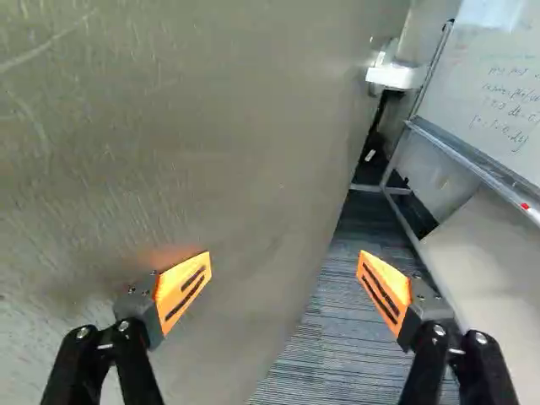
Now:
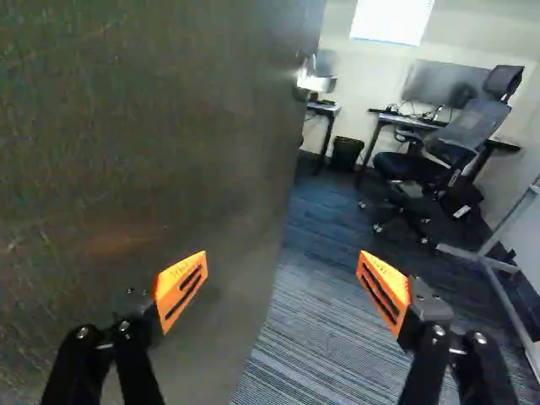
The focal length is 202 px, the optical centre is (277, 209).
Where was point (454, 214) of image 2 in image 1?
[365, 158]
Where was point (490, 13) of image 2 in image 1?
out of view
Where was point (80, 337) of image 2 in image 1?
on the gripper
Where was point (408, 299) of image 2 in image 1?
on the gripper
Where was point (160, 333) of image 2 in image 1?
on the gripper
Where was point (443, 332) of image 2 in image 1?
on the gripper
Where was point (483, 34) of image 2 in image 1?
out of view
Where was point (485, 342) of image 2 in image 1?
on the gripper
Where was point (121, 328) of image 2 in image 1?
on the gripper
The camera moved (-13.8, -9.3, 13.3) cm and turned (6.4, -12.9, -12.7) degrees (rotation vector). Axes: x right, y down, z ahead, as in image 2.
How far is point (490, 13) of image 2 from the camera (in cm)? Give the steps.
Match in image 1: out of view, so can't triangulate
Depth by eye: about 163.3 cm
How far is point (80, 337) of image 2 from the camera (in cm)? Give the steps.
Match in image 1: it moves with the camera, so can't triangulate
Depth by eye: about 9.7 cm
